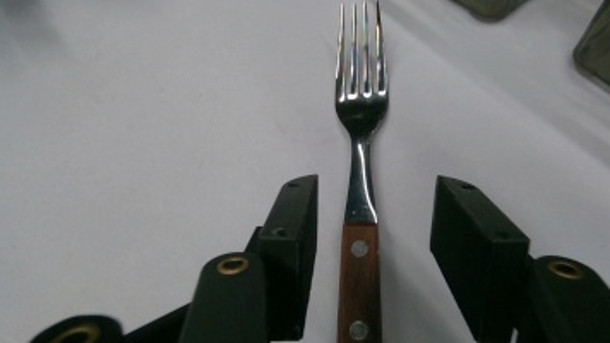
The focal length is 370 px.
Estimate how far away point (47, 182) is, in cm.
16.7
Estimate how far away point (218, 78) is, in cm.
18.6
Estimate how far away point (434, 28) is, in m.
0.187
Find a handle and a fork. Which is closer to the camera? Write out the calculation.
Handle: at (360, 307), depth ≈ 12.1 cm
Fork: at (360, 103), depth ≈ 16.7 cm
Compare the depths: 12.1 < 16.7
Closer: handle
